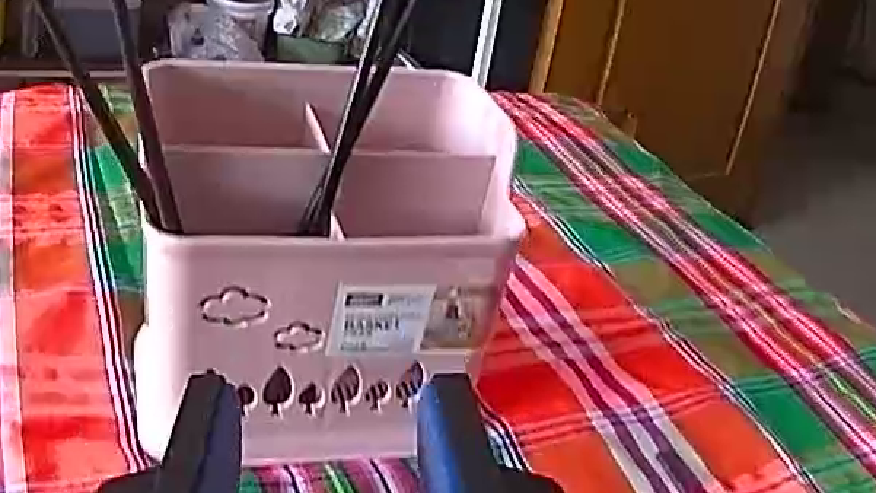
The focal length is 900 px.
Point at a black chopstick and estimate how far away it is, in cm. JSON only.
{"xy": [359, 99], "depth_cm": 34.4}
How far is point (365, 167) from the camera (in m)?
0.362
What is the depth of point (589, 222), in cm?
58.7
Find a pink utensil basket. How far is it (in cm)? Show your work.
Position in the image: (327, 330)
Opposite edges: (144, 257), (509, 272)
Size in the image = sqrt((509 - 144)^2 + (272 - 257)^2) = 365 px
Physical size ≈ 13.9 cm
Depth = focal length * physical size / size in the image = 900 * 13.9 / 365 = 34.3 cm
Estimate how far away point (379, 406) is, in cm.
36.7
